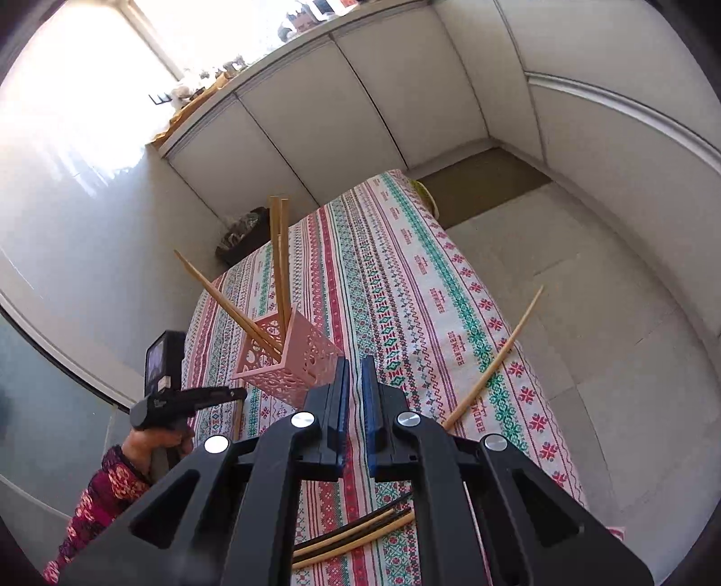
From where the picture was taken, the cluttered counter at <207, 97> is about 701 mm away.
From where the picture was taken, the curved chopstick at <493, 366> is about 229 mm away.
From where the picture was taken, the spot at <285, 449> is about 62 mm away.
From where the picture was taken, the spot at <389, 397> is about 89 mm away.
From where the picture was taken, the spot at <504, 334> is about 248 mm away.
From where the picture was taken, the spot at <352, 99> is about 805 mm away.
